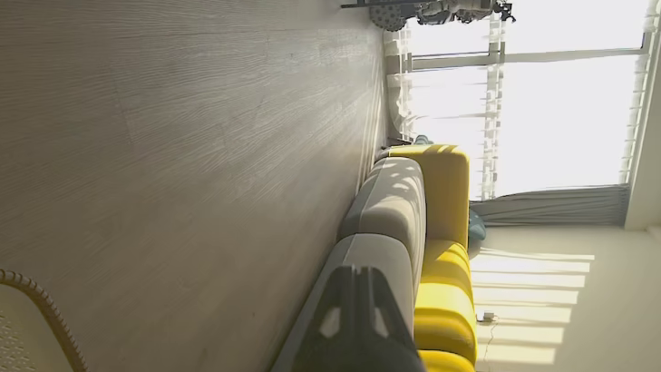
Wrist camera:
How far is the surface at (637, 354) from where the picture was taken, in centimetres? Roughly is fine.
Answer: Roughly 232 centimetres.
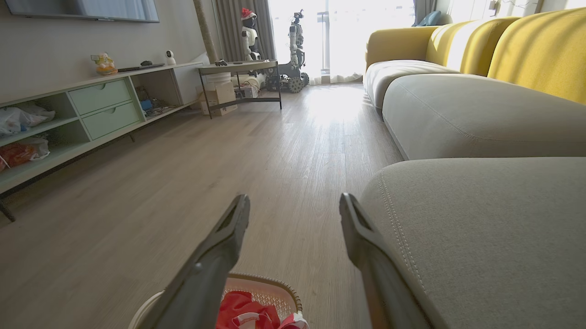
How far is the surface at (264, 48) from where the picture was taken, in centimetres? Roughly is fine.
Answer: Roughly 355 centimetres.
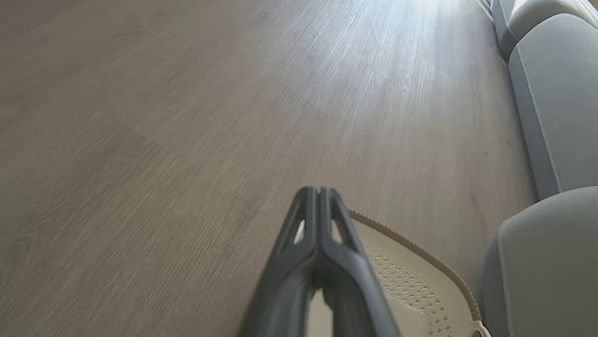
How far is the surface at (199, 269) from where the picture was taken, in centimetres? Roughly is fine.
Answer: Roughly 52 centimetres.
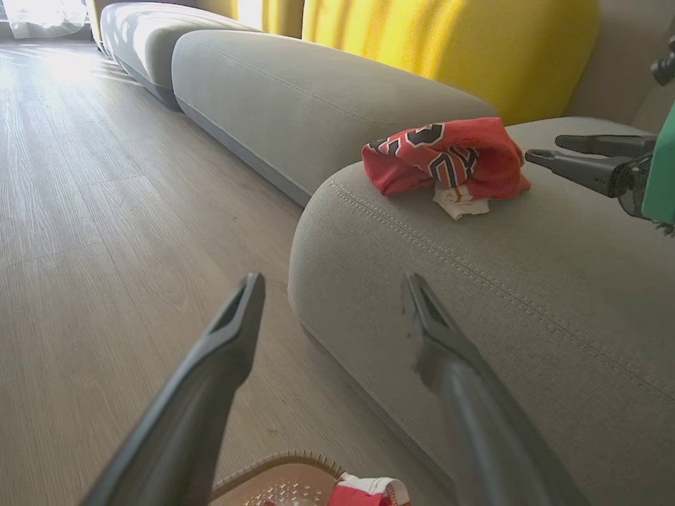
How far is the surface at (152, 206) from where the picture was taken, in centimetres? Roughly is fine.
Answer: Roughly 94 centimetres.
